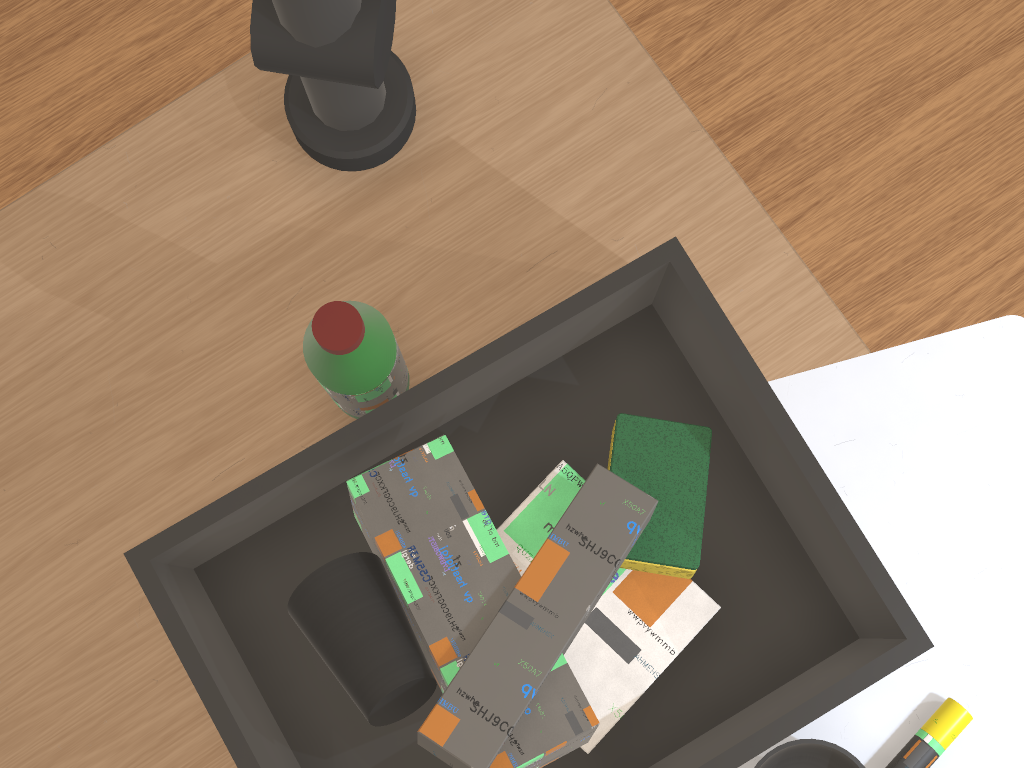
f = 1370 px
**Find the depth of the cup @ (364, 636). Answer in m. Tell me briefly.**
It's about 0.812 meters away.

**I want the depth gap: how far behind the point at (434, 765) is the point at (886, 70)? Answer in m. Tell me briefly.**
0.869 meters.

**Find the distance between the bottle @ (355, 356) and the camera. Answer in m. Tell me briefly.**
Close to 0.830 meters.

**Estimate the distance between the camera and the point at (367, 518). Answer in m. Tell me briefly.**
Estimated at 0.844 meters.

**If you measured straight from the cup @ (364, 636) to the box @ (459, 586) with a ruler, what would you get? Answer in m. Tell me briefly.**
Around 0.064 meters, point to point.

